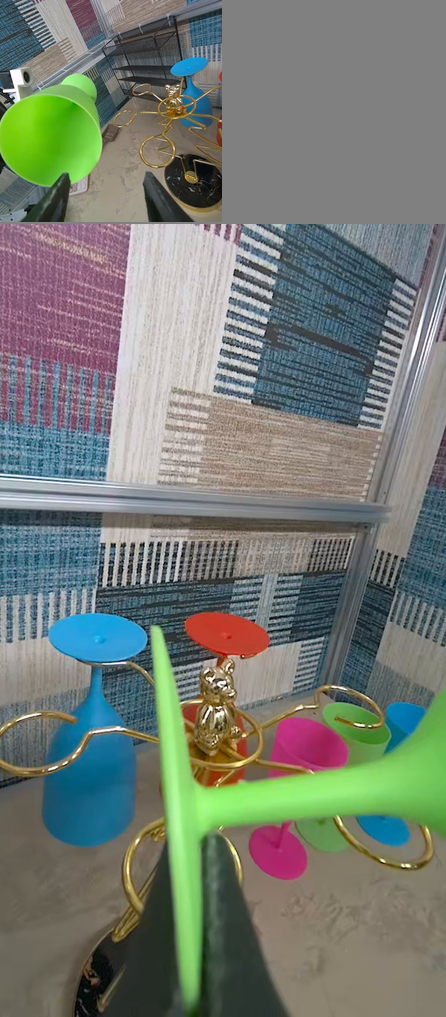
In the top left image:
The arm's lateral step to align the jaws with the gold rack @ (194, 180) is 10.4in to the right.
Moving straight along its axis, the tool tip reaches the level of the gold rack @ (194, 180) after 7.0in.
